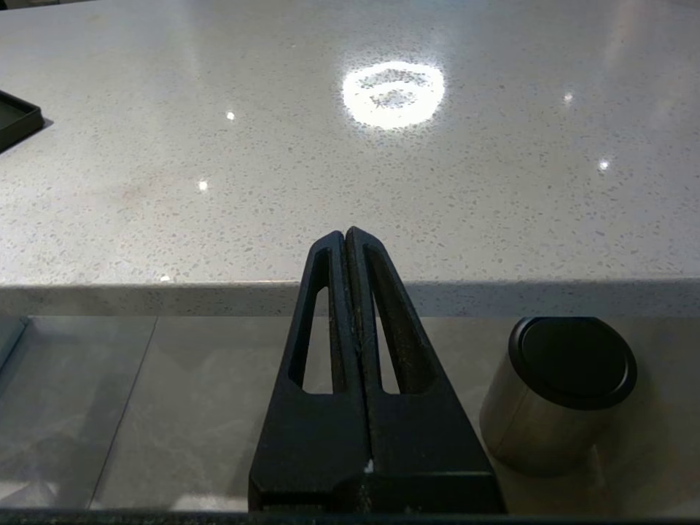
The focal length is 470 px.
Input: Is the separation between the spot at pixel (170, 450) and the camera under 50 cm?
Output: No.
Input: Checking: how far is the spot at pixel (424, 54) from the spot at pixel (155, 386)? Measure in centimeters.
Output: It's about 102.8 cm.
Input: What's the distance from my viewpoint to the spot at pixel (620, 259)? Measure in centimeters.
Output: It's 29.8 cm away.
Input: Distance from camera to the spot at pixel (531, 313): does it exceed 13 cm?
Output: Yes.
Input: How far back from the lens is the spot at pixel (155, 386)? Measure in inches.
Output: I'd estimate 45.7 in.
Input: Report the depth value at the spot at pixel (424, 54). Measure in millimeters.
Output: Somewhere near 499 mm.
